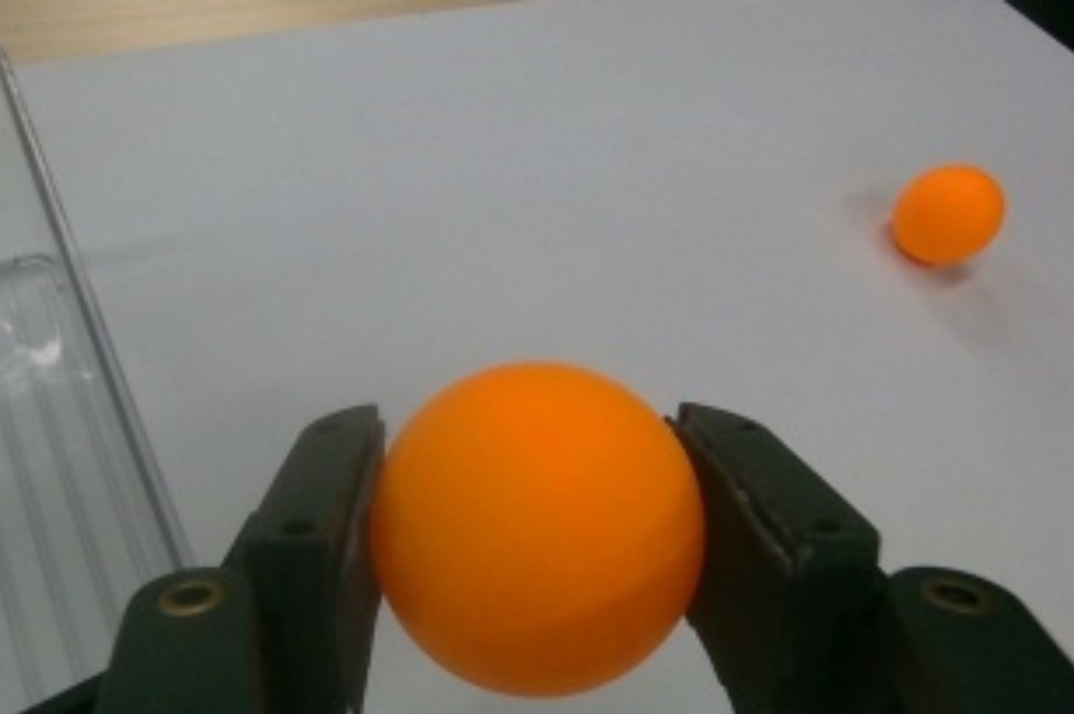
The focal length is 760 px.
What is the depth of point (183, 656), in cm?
6.1
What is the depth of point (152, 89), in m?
0.29
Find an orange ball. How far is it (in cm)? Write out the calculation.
Pixel: (953, 201)
Edge pixels: (949, 166), (949, 260)
Span in pixels = 260 − 166 = 94 px
Real span ≈ 3.8 cm
Depth = focal length × real span / span in pixels = 760 × 3.8 / 94 = 30.7 cm
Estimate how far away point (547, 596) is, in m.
0.07
